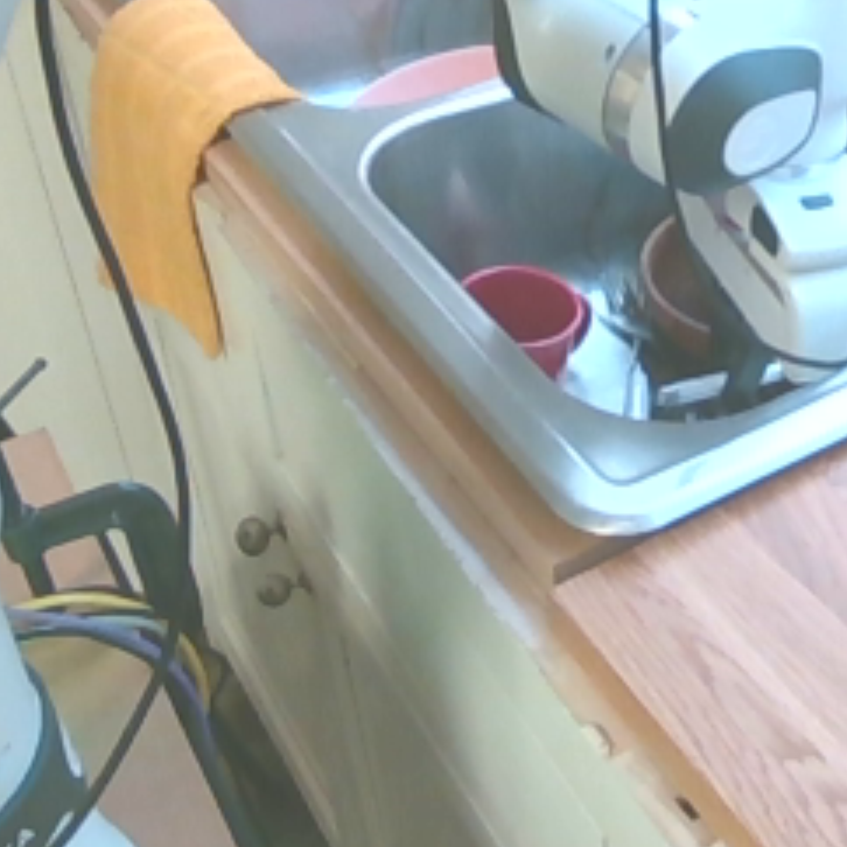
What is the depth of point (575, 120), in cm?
74.9
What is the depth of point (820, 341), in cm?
80.6
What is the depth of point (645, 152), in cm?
71.4
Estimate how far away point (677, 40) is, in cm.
70.2
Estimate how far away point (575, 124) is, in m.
0.753
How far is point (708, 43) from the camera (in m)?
0.696
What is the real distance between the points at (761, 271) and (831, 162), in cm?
8.6
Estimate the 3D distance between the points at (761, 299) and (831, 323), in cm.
6.0
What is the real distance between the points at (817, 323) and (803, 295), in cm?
2.1
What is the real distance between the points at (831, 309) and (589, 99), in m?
0.191
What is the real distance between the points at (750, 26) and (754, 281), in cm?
19.7
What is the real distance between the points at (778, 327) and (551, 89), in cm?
20.4
